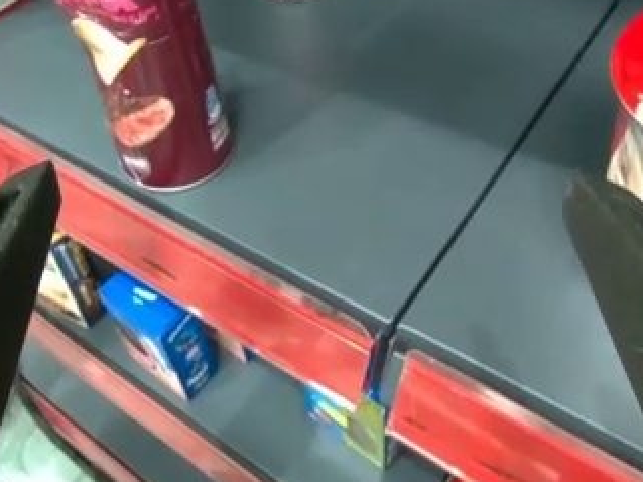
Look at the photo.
(1) From where this photo was taken, how far away is the point at (462,111)? Report lengths in mm.
Solution: 363
(2) How far is the point at (494,251) from where the picture was taken? Report lengths in mm.
Solution: 305
(3) Which is the more distant of the point at (178,478) and the point at (240,434)?
Solution: point at (178,478)
(4) Report the point-to-point distance between the point at (204,364) and the point at (462,111). Report lengths in mm.
Solution: 420
(5) quick check: the point at (204,364) or the point at (553,162) closer to cam?
Solution: point at (553,162)
(6) In this photo, does the point at (390,220) lie less than 500 millimetres from the point the shot was taken from?
Solution: yes
(7) Estimate how far the point at (240,434) lies from the point at (494,251) in the physical scene. Report lengths in mm.
Solution: 436
(8) How much is the distance from the point at (390,220) to the point at (553,162)? Report lengths in mm.
Solution: 87
